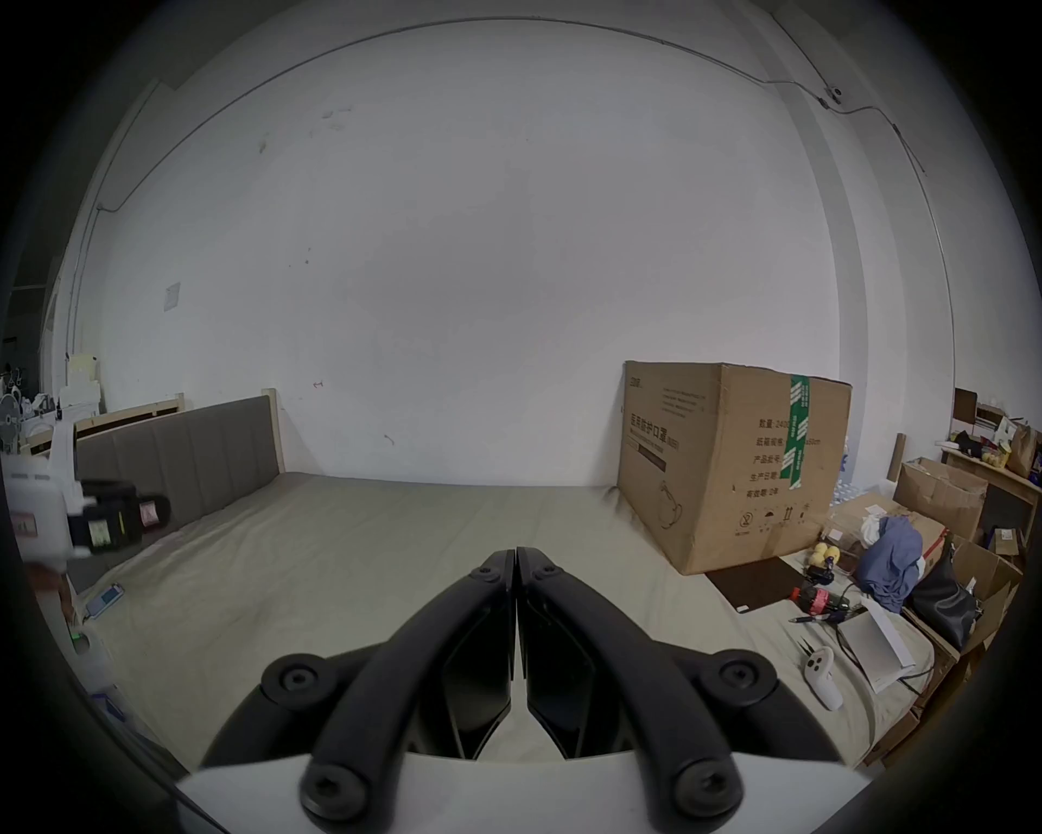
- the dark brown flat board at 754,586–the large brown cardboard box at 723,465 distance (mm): 323
